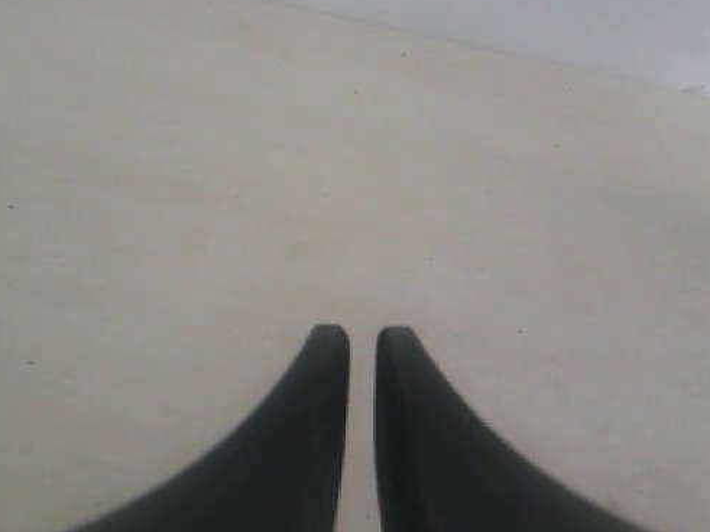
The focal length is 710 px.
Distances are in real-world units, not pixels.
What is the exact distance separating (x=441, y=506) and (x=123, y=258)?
12.85 inches

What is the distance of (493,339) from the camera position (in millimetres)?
375

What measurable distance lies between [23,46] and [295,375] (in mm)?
486

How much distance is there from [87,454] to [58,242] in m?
0.125

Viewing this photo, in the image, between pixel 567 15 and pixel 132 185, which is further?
pixel 567 15

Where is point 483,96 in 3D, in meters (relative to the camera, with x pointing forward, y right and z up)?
(0.581, 0.107, 0.141)

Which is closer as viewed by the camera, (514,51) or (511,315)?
(511,315)

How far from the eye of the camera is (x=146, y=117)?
462mm

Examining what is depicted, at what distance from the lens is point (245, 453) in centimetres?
7.7

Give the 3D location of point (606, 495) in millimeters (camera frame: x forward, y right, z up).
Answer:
(318, 110, -99)

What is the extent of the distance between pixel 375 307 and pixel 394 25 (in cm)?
35.2

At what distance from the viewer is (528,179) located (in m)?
0.498

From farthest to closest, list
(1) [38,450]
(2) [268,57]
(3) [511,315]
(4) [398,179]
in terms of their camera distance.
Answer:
(2) [268,57] → (4) [398,179] → (3) [511,315] → (1) [38,450]

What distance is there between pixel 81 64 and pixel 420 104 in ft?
0.810

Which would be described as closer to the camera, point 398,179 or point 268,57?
point 398,179

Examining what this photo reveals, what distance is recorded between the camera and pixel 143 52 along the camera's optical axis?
20.55 inches

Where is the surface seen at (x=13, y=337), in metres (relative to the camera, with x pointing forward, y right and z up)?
(0.319, -0.148, -0.030)

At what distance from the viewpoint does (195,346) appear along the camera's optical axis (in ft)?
1.096

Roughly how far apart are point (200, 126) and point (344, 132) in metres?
0.099

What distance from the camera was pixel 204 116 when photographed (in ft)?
1.564

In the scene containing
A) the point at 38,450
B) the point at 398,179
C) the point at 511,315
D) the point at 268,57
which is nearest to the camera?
the point at 38,450

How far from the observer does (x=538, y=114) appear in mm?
576

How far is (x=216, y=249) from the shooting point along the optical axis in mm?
384
